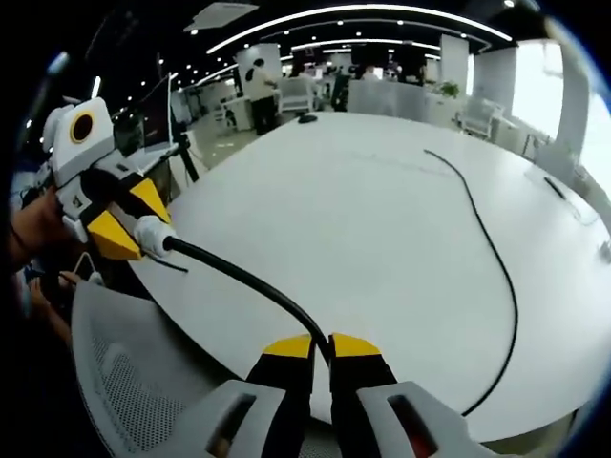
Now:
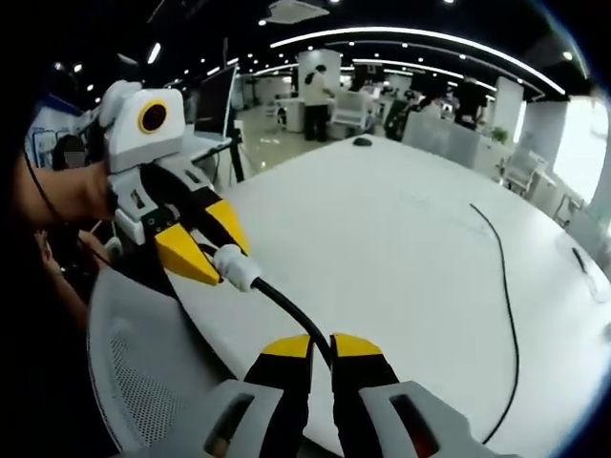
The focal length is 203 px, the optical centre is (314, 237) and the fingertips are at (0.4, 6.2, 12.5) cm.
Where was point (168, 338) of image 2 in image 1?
[150, 338]
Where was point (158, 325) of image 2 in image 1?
[138, 327]
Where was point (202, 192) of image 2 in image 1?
[129, 177]
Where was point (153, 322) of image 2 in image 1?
[133, 324]
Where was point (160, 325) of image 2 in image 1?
[141, 328]
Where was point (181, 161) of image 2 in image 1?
[114, 159]
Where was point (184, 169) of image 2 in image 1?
[115, 164]
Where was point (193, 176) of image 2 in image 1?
[122, 166]
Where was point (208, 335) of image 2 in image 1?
[192, 332]
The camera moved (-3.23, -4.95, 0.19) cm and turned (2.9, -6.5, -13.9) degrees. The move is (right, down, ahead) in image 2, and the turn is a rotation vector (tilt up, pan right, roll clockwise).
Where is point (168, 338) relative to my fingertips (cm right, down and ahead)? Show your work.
Same point in image 1: (150, 338)
Lens distortion: too large to triangulate
Depth by eye ≈ 21.4 cm
Right of the camera ≈ -21.7 cm
Down from the camera ≈ 14.9 cm
Offset = (right, down, depth) − fingertips = (-21.7, 14.9, 21.4) − (0.4, 6.2, 12.5) = (-22.1, 8.7, 8.9) cm
Between the fingers? no
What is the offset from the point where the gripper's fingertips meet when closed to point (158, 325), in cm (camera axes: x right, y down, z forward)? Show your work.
Same point in image 1: (138, 327)
Lens distortion: too large to triangulate
Depth by eye ≈ 21.2 cm
Right of the camera ≈ -23.3 cm
Down from the camera ≈ 13.1 cm
Offset = (right, down, depth) − fingertips = (-23.3, 13.1, 21.2) − (0.4, 6.2, 12.5) = (-23.7, 6.9, 8.7) cm
Between the fingers? no
